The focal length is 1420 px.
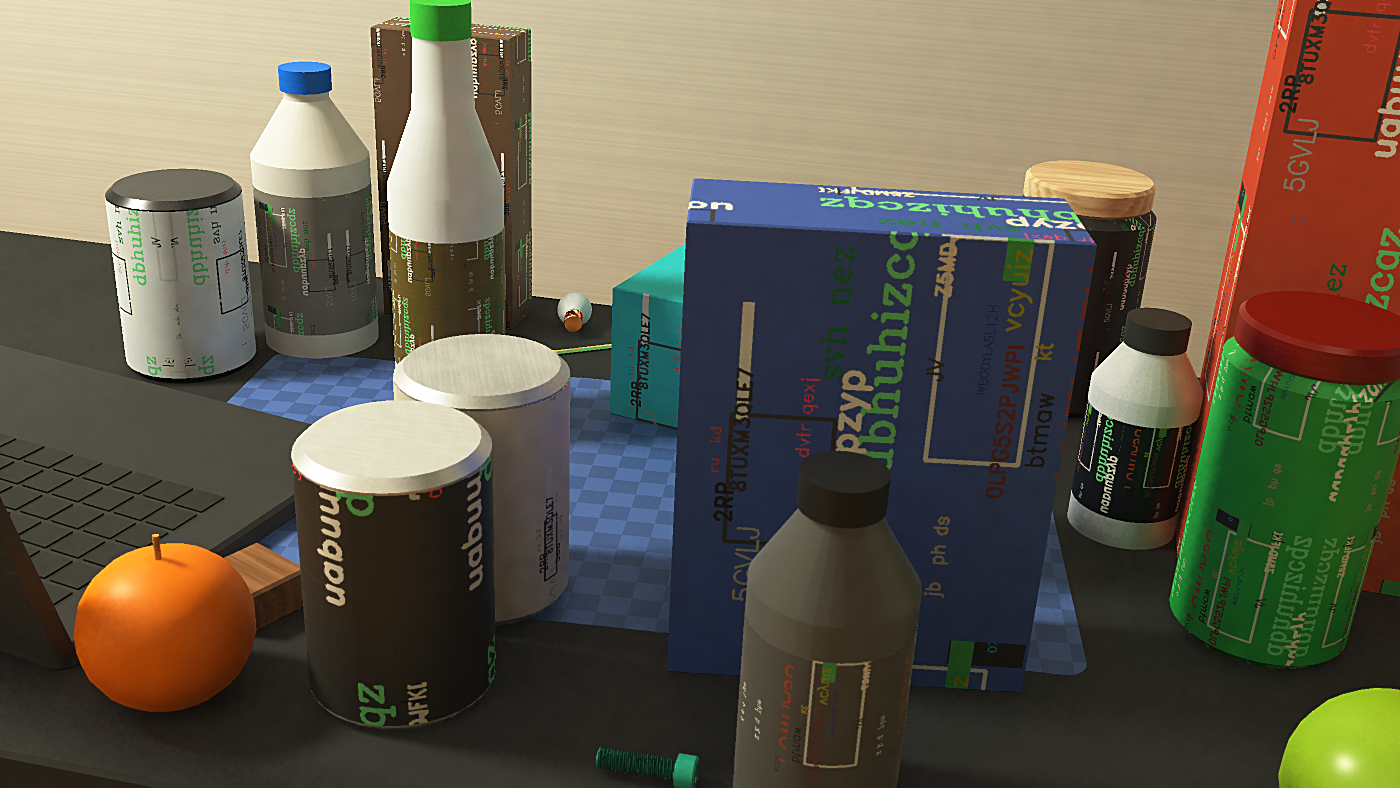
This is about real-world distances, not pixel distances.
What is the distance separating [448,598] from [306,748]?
8.0cm

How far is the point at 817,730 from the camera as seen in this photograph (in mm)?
475

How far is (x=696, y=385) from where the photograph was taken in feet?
1.764

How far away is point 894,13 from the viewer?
106.1 centimetres

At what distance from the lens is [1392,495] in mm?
655

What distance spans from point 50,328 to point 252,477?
28.0 cm

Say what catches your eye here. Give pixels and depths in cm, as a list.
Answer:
- can (182, 274): 80.0 cm
- box (888, 375): 53.3 cm

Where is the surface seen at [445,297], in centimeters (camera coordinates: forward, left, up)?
(73.7, 13.2, 5.0)

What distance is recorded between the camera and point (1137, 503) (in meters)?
0.693

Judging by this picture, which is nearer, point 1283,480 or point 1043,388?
point 1043,388

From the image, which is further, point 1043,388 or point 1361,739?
point 1043,388

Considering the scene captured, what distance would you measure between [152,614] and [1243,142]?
2.749 ft

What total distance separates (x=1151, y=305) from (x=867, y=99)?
273 millimetres

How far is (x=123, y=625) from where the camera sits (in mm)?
521

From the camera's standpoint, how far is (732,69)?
110.4 cm

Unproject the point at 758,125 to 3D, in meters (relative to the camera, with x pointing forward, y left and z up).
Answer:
(1.117, -0.046, 0.211)

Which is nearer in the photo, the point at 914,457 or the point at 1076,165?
the point at 914,457

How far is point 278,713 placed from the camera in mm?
556
